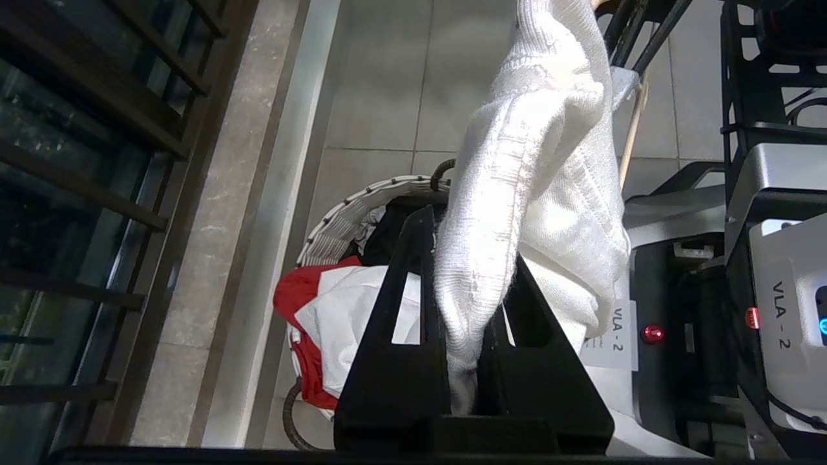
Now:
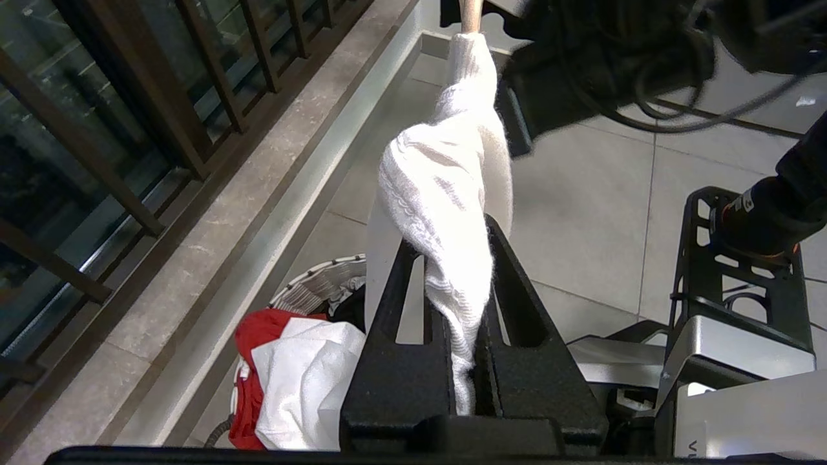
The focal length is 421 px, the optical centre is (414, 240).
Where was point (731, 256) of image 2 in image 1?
[788, 62]
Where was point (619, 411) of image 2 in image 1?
[681, 263]
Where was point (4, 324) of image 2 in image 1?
[61, 356]
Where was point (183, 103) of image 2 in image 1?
[134, 85]
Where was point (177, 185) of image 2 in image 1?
[164, 171]
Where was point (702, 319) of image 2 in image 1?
[766, 146]
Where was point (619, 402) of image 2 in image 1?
[678, 255]
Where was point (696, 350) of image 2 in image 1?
[764, 183]
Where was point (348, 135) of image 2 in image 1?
[319, 59]
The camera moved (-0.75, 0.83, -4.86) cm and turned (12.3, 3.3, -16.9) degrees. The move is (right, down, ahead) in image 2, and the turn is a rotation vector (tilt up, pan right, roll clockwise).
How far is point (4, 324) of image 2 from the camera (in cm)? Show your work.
Match in image 1: (61, 356)
Lens distortion: small
Without the rotation = (61, 356) rotated by (-12.3, -3.3, 16.9) degrees = (-41, 340)
Disparity in x = -41 - 4 = -45 px
Pixels from centre = -41 - 414 = -455 px
Depth = (focal length * move right - pixels from centre * move ahead) / disparity = (421 * (-0.75) - (-455) * (-4.86)) / (-45) = (-315.75 - 2211.3) / (-45) = -2527.05 / (-45) = 56.2 cm
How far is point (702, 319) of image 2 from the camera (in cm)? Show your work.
Match in image 1: (766, 146)
Lens distortion: small
Without the rotation = (766, 146) rotated by (-12.3, -3.3, 16.9) degrees = (726, 336)
Disparity in x = 726 - 702 = 24 px
Pixels from centre = 726 - 414 = 312 px
Depth = (focal length * move right - pixels from centre * move ahead) / disparity = (421 * (-0.75) - 312 * (-4.86)) / 24 = (-315.75 - (-1516.32)) / 24 = 1200.57 / 24 = 50.0 cm
